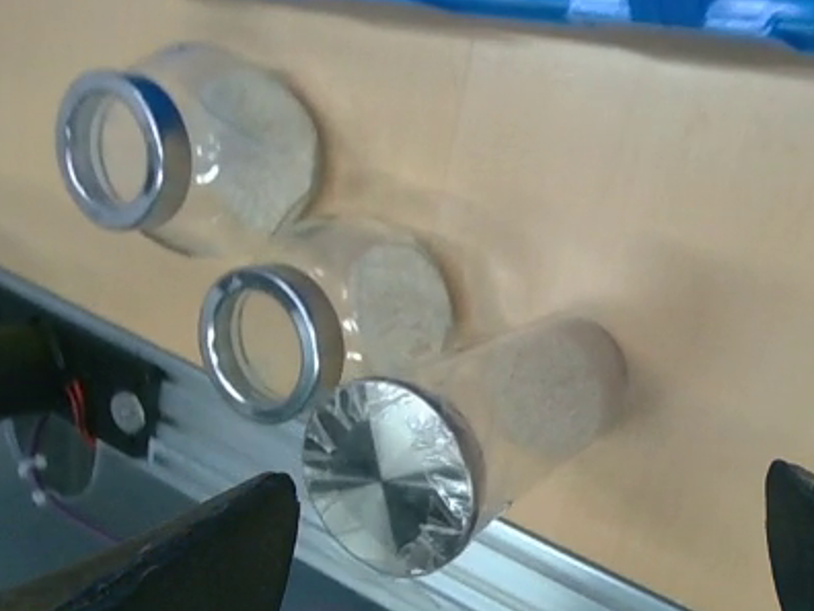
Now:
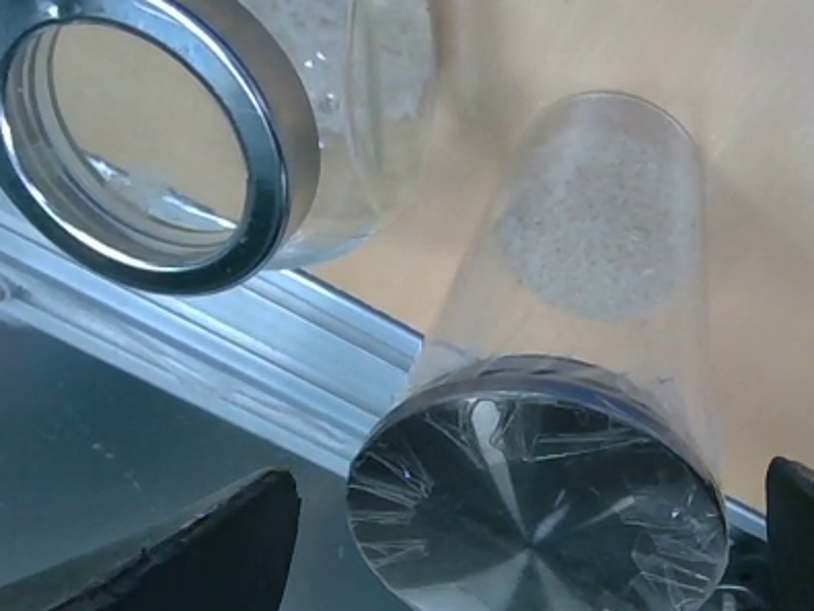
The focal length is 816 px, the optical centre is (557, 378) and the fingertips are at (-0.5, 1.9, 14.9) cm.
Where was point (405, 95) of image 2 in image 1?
[416, 328]
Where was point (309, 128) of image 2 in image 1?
[338, 340]
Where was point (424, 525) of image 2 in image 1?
[335, 476]
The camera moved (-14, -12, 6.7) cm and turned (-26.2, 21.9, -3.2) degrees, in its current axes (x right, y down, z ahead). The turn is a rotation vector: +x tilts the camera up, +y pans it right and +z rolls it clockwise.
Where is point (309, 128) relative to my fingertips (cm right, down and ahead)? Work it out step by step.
Match in image 1: (338, 340)
Lens distortion: small
Without the rotation = (338, 340) rotated by (26.2, -21.9, 3.2) degrees = (-123, -168)
Parallax in x = -123 − 309 = -432 px
Pixels from centre = -123 − 557 = -680 px
Depth = (focal length × move right − pixels from centre × move ahead) ÷ parallax = (816 × (-14) − (-680) × 6.7) ÷ (-432) = (-11424 − (-4556)) ÷ (-432) = -6868 ÷ (-432) = 15.9 cm
Right of the camera = (x − centre x) × depth ÷ focal length = (309 − 557) × 15.9 ÷ 816 = -4.8 cm
Down from the camera = (y − centre y) × depth ÷ focal length = (128 − 378) × 15.9 ÷ 816 = -4.9 cm
From the fingertips = (right, down, depth) − fingertips = (-4.8, -4.9, 15.9) − (-0.5, 1.9, 14.9) = (-4.3, -6.8, 1.0) cm
If I closed now, would that point be between the fingertips? no
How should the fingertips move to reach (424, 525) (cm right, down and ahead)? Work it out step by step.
Match in image 1: (335, 476)
Lens distortion: small
Without the rotation = (335, 476) rotated by (26.2, -21.9, 3.2) degrees = (-90, 37)
Parallax in x = -90 − 424 = -514 px
Pixels from centre = -90 − 557 = -647 px
Depth = (focal length × move right − pixels from centre × move ahead) ÷ parallax = (816 × (-14) − (-647) × 6.7) ÷ (-514) = (-11424 − (-4334.9)) ÷ (-514) = -7089.1 ÷ (-514) = 13.8 cm
Right of the camera = (x − centre x) × depth ÷ focal length = (424 − 557) × 13.8 ÷ 816 = -2.2 cm
Down from the camera = (y − centre y) × depth ÷ focal length = (525 − 378) × 13.8 ÷ 816 = 2.5 cm
From the fingertips = (right, down, depth) − fingertips = (-2.2, 2.5, 13.8) − (-0.5, 1.9, 14.9) = (-1.7, 0.6, -1.1) cm
If I closed now, would that point be between the fingertips? yes
